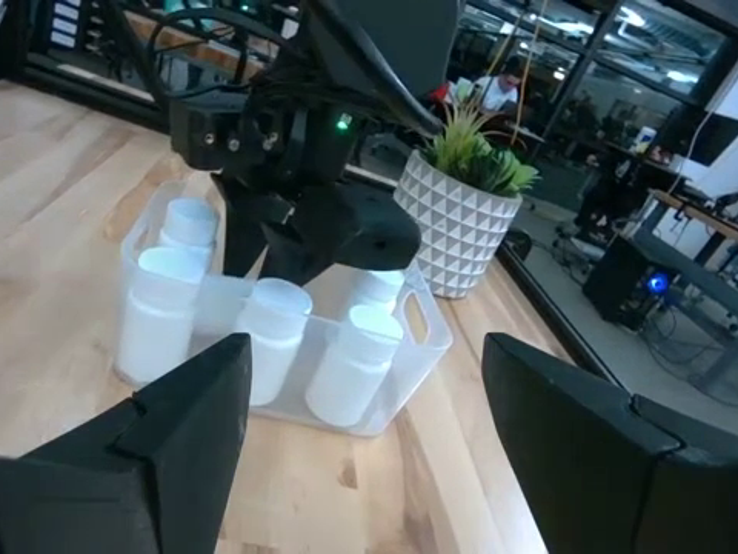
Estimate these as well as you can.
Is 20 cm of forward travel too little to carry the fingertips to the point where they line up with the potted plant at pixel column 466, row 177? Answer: Yes.
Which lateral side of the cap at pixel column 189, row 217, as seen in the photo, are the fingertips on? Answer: right
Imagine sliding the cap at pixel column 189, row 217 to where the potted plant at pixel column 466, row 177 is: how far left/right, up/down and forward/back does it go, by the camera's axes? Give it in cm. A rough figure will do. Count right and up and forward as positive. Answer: (23, 6, 18)
